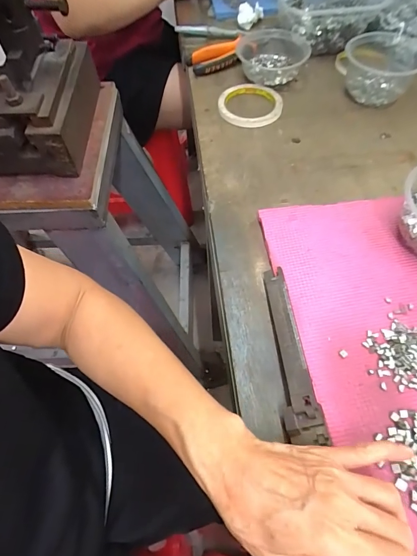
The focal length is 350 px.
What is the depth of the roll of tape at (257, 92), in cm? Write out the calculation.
Endpoints: (217, 105), (283, 105)
True size ≈ 10.1 cm
Size in the image = 283 − 217 = 66 px
Depth = focal length × true size ÷ size in the image = 350 × 10.1 ÷ 66 = 53.6 cm
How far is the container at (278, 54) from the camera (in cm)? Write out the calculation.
Endpoints: (235, 52), (311, 52)
True size ≈ 12.5 cm
Size in the image = 311 − 235 = 76 px
Depth = focal length × true size ÷ size in the image = 350 × 12.5 ÷ 76 = 57.6 cm
